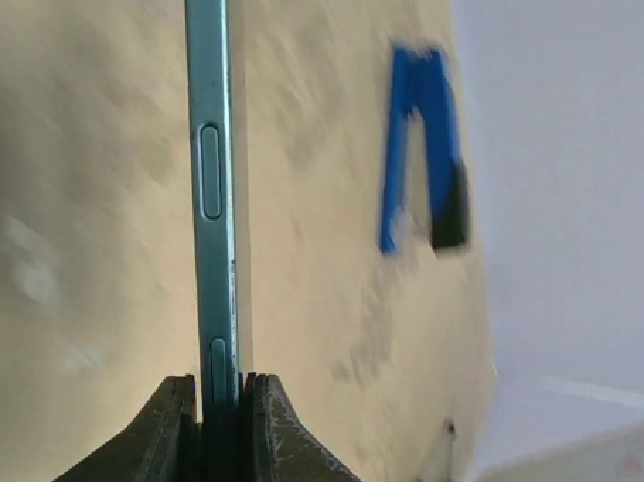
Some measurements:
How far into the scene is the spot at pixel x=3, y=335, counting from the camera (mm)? 180 mm
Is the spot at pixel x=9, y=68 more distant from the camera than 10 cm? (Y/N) Y
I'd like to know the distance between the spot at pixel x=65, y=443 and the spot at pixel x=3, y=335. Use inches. 2.0 in
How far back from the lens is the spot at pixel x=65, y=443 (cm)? 20.6 cm
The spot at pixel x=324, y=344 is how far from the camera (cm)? 39.8 cm
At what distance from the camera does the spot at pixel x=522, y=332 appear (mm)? 940 mm
